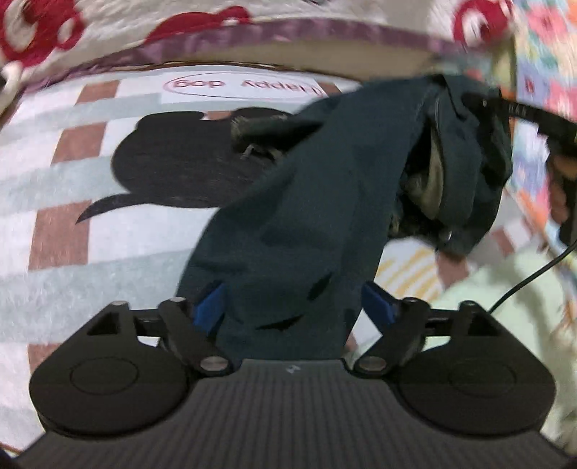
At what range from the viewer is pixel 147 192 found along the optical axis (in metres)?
0.23

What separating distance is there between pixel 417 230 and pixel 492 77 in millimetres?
704

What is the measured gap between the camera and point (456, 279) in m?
0.28

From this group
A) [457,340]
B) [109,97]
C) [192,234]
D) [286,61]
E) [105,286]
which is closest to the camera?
[457,340]

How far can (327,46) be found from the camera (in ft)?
1.49

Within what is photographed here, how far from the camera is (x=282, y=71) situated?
1.494 feet

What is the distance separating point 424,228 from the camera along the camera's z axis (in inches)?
11.47

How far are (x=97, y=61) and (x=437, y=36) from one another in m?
0.71

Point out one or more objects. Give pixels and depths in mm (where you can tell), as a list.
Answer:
- pale green cloth (505, 289)
- checked rug (65, 202): 194 mm
- dark teal garment (317, 188)

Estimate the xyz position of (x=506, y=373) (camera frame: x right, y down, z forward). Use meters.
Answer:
(0.054, 0.037, 0.046)

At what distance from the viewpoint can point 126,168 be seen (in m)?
0.24

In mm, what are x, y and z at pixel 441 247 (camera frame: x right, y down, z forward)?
(180, 20, 300)

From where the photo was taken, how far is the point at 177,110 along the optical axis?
1.011 feet

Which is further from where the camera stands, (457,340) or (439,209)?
(439,209)

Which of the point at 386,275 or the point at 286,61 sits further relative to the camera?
the point at 286,61

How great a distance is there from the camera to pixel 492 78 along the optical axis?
0.56m

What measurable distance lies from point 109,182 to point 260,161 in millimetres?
167

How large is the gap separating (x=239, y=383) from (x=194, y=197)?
218 millimetres
